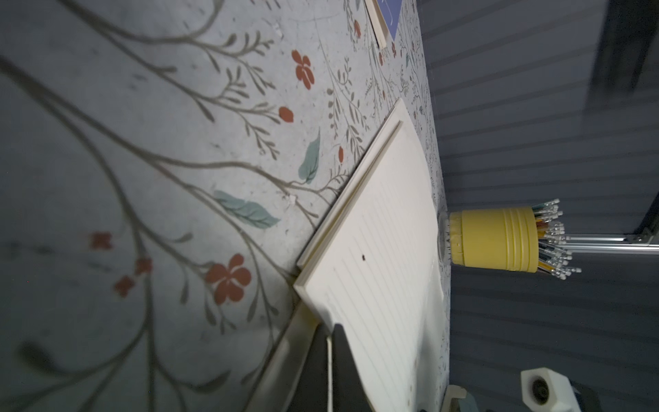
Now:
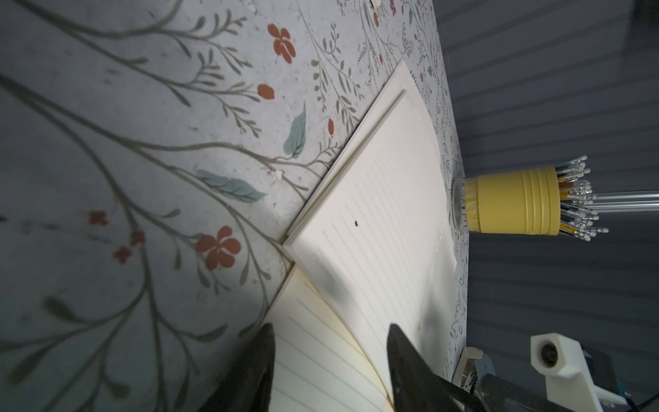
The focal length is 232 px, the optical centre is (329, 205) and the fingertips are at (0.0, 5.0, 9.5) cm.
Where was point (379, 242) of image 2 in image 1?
[382, 275]
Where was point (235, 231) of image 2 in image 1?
[246, 260]
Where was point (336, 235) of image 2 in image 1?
[345, 270]
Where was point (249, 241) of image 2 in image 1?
[259, 272]
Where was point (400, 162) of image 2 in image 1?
[400, 193]
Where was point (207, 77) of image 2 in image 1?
[233, 93]
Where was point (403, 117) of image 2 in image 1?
[401, 151]
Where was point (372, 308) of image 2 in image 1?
[376, 347]
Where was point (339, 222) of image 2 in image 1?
[348, 257]
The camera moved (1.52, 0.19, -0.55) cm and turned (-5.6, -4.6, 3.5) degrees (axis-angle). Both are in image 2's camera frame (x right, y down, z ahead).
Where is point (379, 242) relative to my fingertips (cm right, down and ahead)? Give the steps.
In image 1: (382, 275)
Lens distortion: small
With the camera's turn undone = (382, 275) rotated by (5.6, 4.6, -3.5) degrees = (404, 248)
Parallax in x = 404 - 379 = 25 px
Pixels from centre = 404 - 329 = 75 px
Depth = (focal length · move right - pixels from centre · move ahead) / parallax = (232 · 1.52 - 75 · (-0.55)) / 25 = (352.64 - (-41.25)) / 25 = 393.89 / 25 = 15.8 cm
Right of the camera = (x - centre x) · depth / focal length = (379 - 329) · 15.8 / 232 = 3.4 cm
Down from the camera = (y - centre y) · depth / focal length = (242 - 205) · 15.8 / 232 = 2.5 cm
From the fingertips = (right, down, depth) - fingertips = (3.4, 2.5, 15.8) - (0.0, 5.0, 9.5) = (3.4, -2.5, 6.3) cm
Between the fingers? no
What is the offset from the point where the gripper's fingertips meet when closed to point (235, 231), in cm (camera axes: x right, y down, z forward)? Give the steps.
In image 1: (246, 260)
Lens distortion: small
With the camera's turn undone = (246, 260) rotated by (5.6, 4.6, -3.5) degrees = (270, 240)
Parallax in x = 270 - 235 = 35 px
Pixels from centre = 270 - 329 = -59 px
Depth = (focal length · move right - pixels from centre · move ahead) / parallax = (232 · 1.52 - (-59) · (-0.55)) / 35 = (352.64 - 32.45) / 35 = 320.19 / 35 = 9.1 cm
Right of the camera = (x - centre x) · depth / focal length = (235 - 329) · 9.1 / 232 = -3.7 cm
Down from the camera = (y - centre y) · depth / focal length = (231 - 205) · 9.1 / 232 = 1.0 cm
From the fingertips = (right, down, depth) - fingertips = (-3.7, 1.0, 9.1) - (0.0, 5.0, 9.5) = (-3.7, -4.0, -0.4) cm
Between the fingers? no
